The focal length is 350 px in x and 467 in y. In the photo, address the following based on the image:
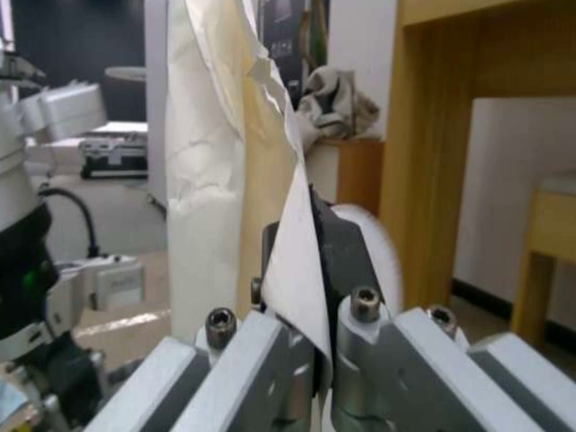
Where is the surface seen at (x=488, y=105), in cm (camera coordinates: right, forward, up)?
(69.6, 121.6, 28.9)

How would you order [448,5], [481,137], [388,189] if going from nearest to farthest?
[448,5], [388,189], [481,137]

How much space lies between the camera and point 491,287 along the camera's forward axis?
1.229 metres

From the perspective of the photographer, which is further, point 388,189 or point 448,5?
point 388,189

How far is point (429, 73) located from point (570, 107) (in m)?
0.417

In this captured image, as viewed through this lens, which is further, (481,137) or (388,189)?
(481,137)

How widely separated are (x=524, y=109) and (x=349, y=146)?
1.858ft

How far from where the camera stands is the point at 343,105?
1.185m

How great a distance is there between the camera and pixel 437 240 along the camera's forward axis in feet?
3.820

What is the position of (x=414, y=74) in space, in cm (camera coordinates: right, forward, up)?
(36.3, 100.4, 30.7)

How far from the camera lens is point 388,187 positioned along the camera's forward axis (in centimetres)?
102.8

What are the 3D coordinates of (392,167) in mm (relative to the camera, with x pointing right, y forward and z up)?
(306, 1025, 108)

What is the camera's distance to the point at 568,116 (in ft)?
3.424

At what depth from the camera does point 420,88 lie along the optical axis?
1027mm

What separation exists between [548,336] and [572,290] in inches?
5.02

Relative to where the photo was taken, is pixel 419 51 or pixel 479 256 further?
pixel 479 256

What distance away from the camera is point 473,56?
3.658 feet

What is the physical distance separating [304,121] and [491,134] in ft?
2.132

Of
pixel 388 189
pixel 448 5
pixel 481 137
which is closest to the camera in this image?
pixel 448 5

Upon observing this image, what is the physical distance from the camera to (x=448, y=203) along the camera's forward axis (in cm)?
117.0

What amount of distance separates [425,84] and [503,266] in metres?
0.557

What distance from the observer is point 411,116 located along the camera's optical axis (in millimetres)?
1025

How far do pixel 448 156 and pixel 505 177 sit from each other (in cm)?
22.6
